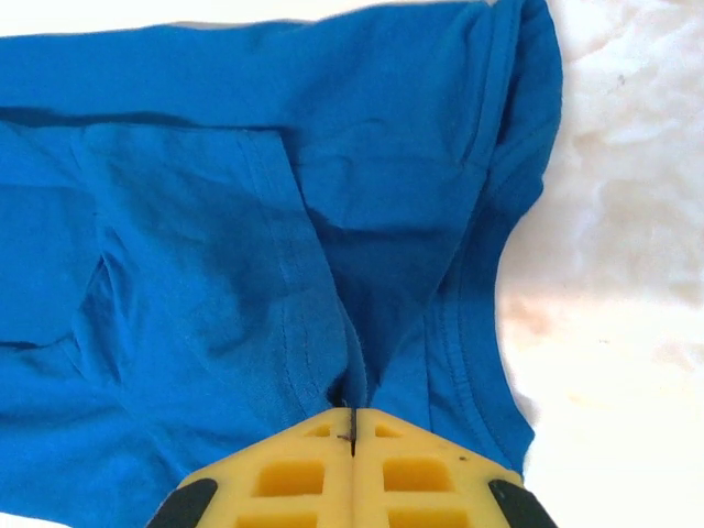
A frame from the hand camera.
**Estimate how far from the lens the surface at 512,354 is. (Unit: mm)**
195 mm

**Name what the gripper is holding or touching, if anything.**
The blue fabric, it appears.

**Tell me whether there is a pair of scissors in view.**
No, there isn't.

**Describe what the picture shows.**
A yellow gripper is at a blue shirt lying partly folded on a pale, marbled surface.

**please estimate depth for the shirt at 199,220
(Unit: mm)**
198 mm

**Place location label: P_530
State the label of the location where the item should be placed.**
The item should go to P_530.

